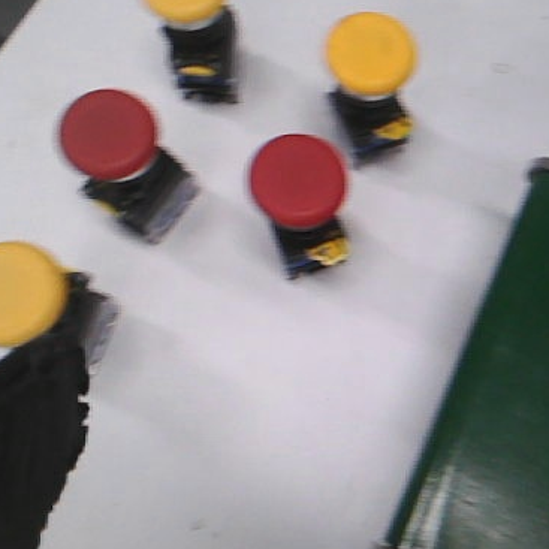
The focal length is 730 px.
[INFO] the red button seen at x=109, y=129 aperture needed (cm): 3.5
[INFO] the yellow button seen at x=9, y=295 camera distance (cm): 25.2
